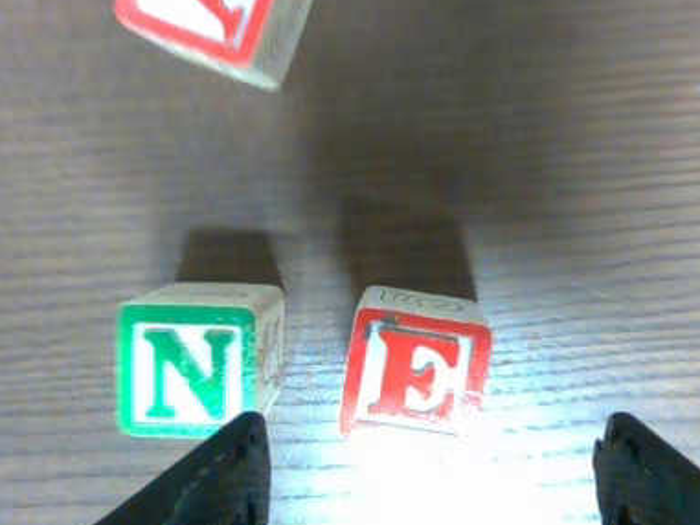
Input: Would nudging the camera rightward bring the block at column 201, row 329 closer to the middle of the view?
Output: no
Input: If the camera photo were rotated 360 degrees, which side of the red-faced cube at column 417, row 362 would the block at column 201, row 329 appear on: right or left?
Output: left
